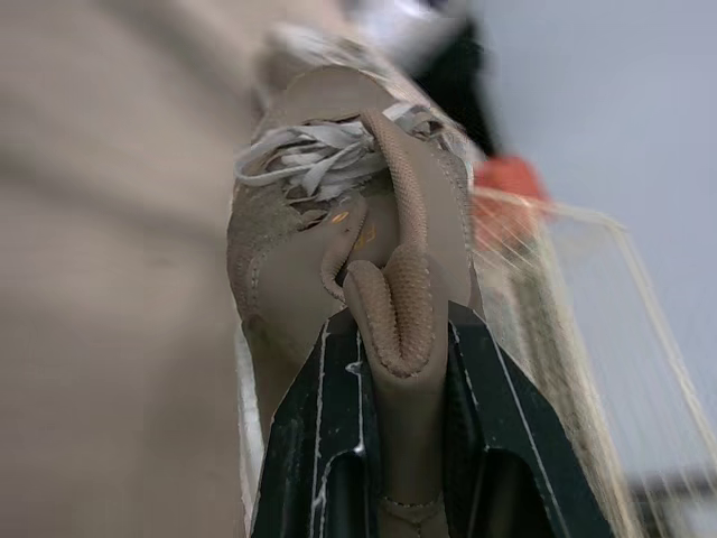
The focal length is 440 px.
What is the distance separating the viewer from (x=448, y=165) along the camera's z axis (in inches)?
5.02

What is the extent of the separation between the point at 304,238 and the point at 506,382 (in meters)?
0.073

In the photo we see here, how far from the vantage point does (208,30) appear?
1.426ft

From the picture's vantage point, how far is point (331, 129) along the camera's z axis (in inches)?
5.61

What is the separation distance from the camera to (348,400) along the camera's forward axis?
61mm

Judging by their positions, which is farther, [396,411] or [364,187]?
[364,187]

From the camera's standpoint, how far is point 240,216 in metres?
0.146

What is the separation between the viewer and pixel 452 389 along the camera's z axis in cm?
6.5

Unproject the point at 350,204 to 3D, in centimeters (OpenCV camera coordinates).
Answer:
(-0.2, -1.9, 12.5)

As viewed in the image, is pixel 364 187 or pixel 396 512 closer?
pixel 396 512

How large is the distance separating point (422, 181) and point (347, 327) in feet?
0.169

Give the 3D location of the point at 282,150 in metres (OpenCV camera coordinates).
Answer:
(-0.025, -0.041, 0.147)

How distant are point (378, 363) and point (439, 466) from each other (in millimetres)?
22

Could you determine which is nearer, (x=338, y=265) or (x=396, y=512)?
(x=396, y=512)

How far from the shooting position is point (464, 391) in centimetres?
6.3

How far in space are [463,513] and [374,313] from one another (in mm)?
33

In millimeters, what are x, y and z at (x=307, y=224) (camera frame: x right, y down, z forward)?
(-14, -14, 126)

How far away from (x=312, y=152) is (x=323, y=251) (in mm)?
43

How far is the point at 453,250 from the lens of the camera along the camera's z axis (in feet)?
0.335

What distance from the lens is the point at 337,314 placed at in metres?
0.077
